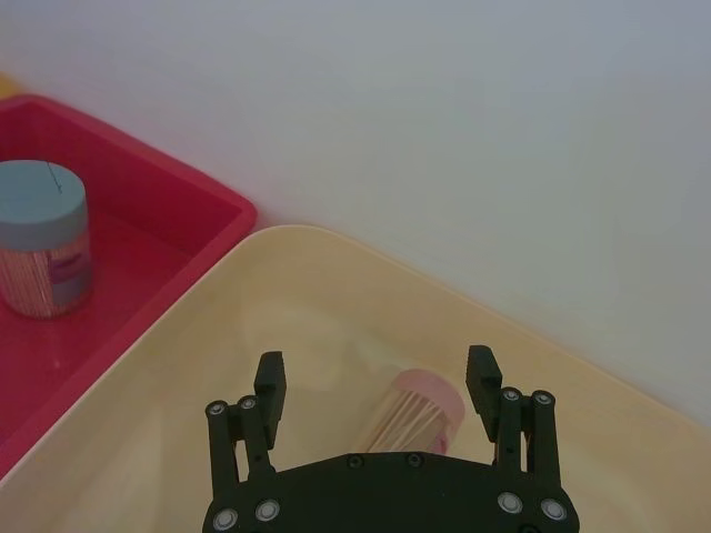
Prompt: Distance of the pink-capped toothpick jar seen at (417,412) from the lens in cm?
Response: 26.9

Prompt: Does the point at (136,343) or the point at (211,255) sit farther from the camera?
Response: point at (211,255)

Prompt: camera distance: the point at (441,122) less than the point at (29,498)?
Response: no

